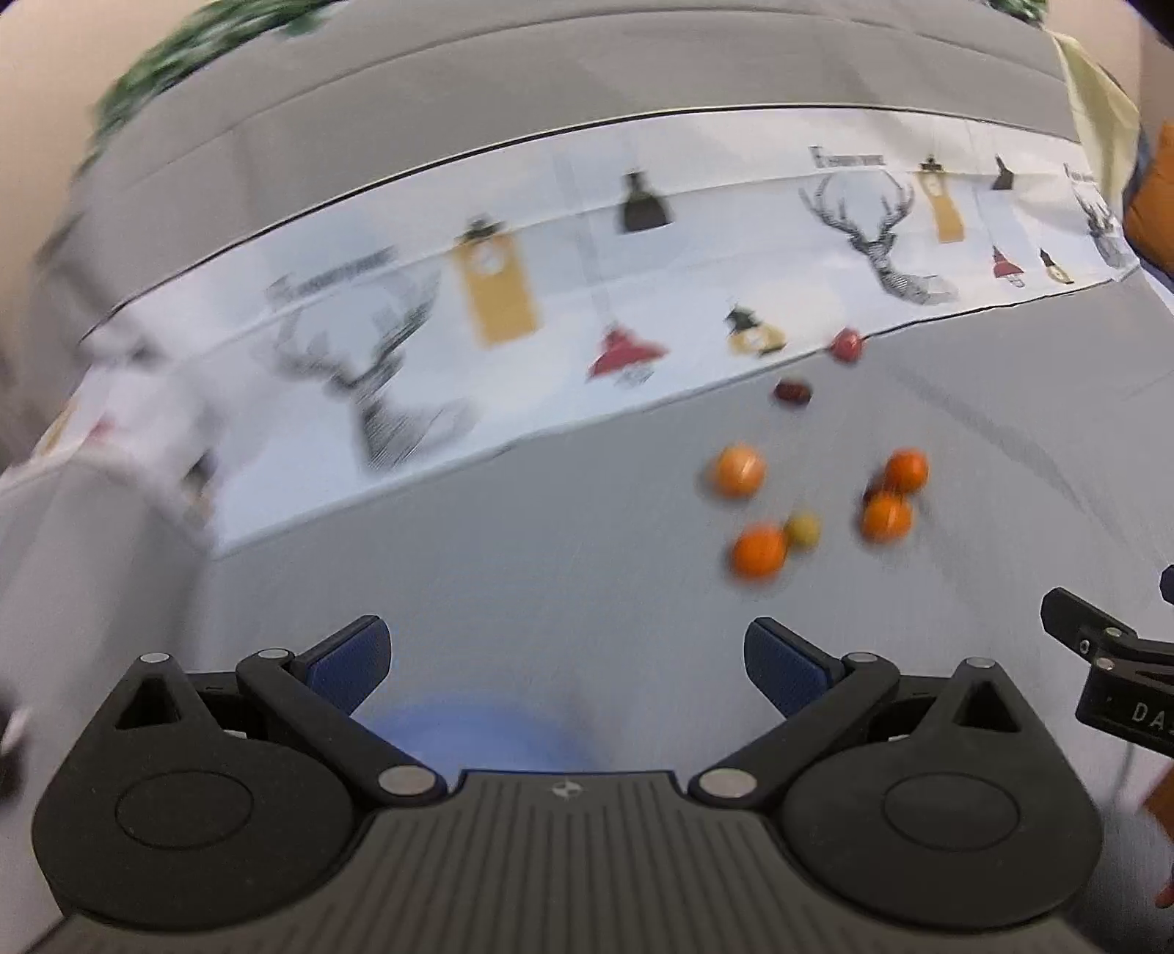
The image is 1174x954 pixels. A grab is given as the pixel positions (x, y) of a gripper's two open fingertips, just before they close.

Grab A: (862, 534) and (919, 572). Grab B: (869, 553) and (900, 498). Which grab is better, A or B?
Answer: B

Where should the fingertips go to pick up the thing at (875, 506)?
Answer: [[852, 508], [918, 540]]

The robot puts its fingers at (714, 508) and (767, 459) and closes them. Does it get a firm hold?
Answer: Yes

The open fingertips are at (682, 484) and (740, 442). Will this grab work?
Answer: No

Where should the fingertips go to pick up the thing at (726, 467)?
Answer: [[697, 480], [780, 481]]

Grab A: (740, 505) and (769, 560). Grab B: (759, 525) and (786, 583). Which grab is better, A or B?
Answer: B

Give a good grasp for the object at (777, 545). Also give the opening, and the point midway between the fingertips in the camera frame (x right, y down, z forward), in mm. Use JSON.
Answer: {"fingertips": [[719, 549], [798, 564]], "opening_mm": 58, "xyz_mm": [131, 48, 363]}

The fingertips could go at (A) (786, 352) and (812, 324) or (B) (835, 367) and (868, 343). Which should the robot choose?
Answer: B

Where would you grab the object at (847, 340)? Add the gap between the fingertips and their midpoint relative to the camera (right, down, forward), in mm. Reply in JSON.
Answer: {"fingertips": [[822, 341], [876, 359]], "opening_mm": 60, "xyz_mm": [281, -141, 490]}

